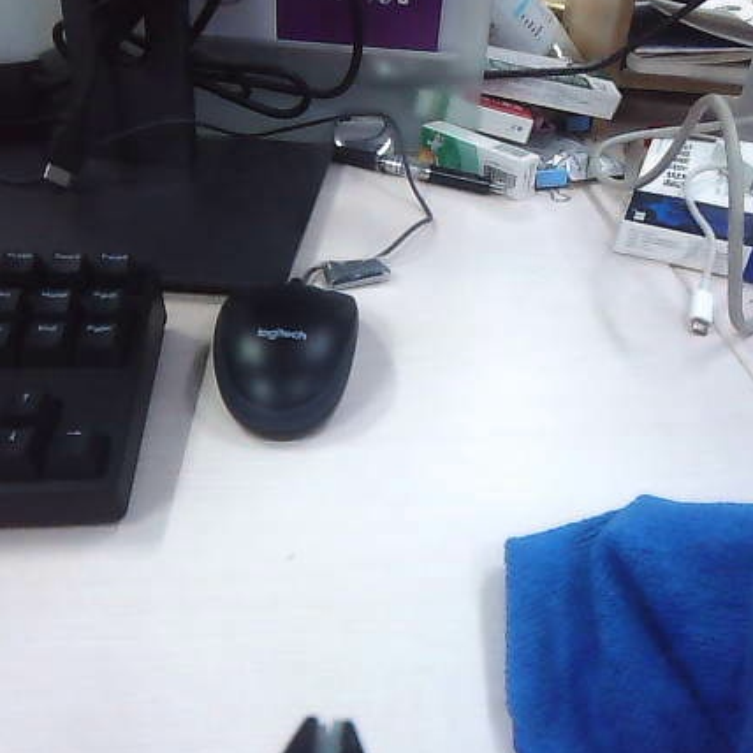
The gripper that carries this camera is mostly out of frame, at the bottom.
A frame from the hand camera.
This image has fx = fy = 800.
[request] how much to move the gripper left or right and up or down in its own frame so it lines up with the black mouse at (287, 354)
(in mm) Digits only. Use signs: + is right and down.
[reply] (-41, 57)
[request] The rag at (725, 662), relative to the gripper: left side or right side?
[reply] right
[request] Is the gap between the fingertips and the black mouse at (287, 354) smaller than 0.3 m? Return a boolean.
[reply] true
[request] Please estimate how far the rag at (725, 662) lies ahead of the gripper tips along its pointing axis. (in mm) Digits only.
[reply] 97
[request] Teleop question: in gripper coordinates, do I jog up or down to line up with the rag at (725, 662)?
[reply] down
